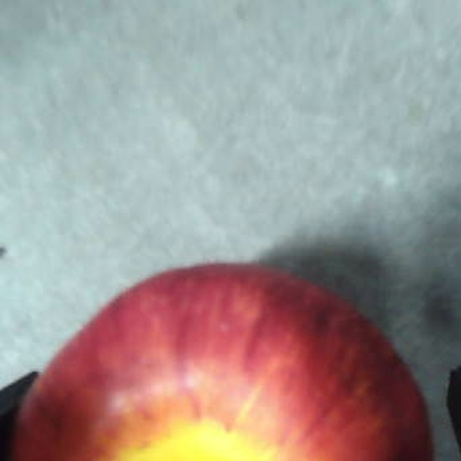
Q1. What's the distance from my viewpoint to the apple located at [225, 422] (cm)? Number only.
A1. 8.2

Q2. Exercise: find the lateral displacement from the fingertips to the apple located at [225, 422]. [cm] Number only. Use signs: + is right.
A2. -0.4

